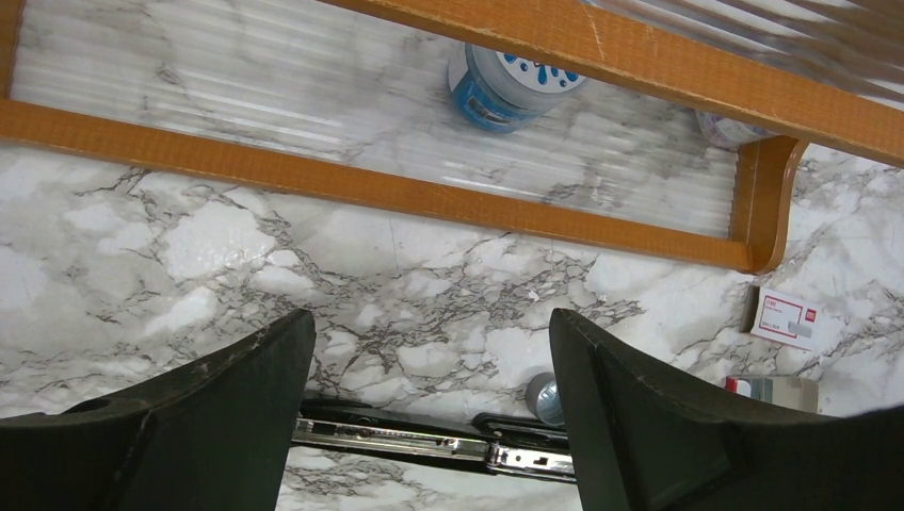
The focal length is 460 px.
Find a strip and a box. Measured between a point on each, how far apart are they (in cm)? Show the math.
Strip: pixel (38, 127), depth ≈ 22.0 cm
Box: pixel (779, 319), depth ≈ 36.7 cm
Gap in the image plane ≈ 47.4 cm
Depth gap = 36.7 − 22.0 = 14.7 cm
Total distance = √(gap in the image plane² + depth gap²) = √(47.4² + 14.7²) = 49.6 cm
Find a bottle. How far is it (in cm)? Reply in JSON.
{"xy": [506, 87], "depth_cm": 22.8}
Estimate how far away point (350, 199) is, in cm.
26.1
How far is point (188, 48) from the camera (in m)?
0.26
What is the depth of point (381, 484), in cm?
29.2
